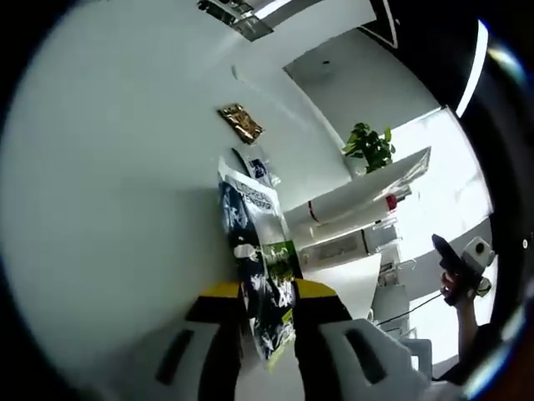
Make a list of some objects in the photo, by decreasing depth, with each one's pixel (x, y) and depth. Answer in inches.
green potted plant: [365, 148]; 33.5 in
brown snack packet: [234, 114]; 8.3 in
clear plastic packet: [254, 159]; 8.2 in
white paper roll: [355, 195]; 6.7 in
clear plastic packet: [256, 230]; 5.6 in

